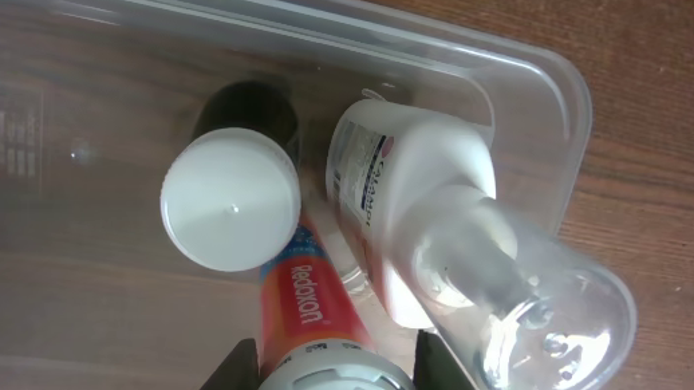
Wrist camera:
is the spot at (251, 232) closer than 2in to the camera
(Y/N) N
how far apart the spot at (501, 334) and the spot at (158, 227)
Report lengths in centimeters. 17.5cm
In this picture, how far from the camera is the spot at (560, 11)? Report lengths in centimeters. 21.2cm
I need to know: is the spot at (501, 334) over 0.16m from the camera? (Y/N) N
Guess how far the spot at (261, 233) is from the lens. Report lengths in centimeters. 9.3cm
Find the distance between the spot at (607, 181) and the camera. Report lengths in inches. 9.5in
